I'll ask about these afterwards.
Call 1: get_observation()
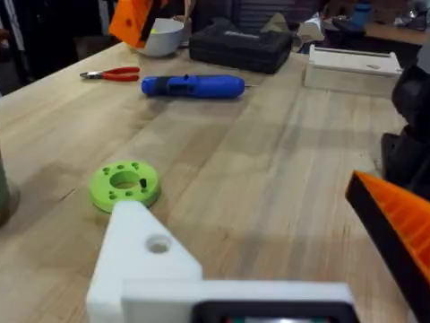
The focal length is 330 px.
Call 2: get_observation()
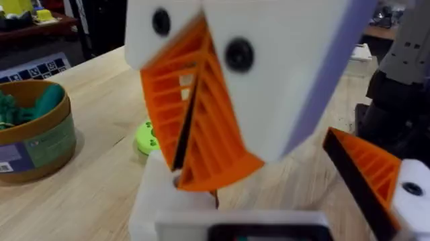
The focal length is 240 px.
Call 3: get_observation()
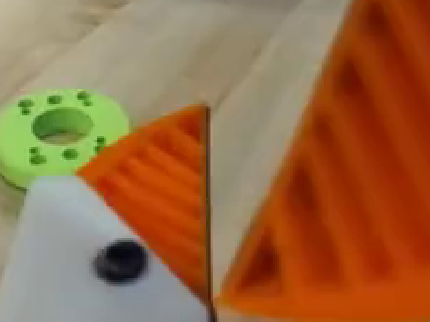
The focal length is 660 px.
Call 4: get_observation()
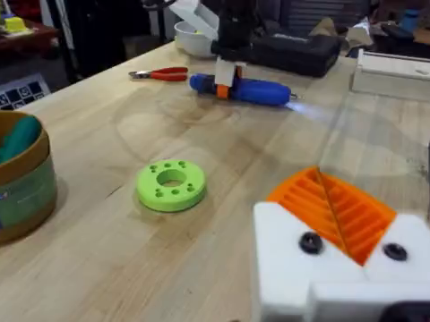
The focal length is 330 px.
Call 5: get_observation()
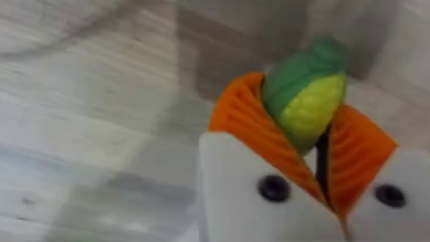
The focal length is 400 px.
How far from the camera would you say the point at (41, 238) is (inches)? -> 12.2
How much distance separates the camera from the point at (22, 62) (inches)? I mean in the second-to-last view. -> 65.6
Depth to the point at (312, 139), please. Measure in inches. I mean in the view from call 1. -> 22.0
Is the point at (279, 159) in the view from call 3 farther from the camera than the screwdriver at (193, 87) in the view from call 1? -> Nope
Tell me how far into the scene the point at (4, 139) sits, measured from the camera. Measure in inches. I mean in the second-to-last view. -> 16.5
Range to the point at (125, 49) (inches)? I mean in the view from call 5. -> 8.2
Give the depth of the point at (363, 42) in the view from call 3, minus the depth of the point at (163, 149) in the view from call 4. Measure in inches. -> -16.9
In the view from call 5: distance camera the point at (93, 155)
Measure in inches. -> 10.1
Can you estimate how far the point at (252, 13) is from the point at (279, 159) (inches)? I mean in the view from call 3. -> 7.7
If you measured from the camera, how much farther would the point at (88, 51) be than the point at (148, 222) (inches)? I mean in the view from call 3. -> 15.6
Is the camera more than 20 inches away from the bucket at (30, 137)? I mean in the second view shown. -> Nope
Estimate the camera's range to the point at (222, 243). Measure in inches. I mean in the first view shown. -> 14.4
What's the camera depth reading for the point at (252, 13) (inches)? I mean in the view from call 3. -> 23.1
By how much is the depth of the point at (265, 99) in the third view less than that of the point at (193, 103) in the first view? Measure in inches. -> 6.3
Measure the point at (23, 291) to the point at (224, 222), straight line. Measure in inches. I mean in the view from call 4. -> 8.2
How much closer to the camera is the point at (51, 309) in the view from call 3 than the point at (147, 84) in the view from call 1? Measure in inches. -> 21.3
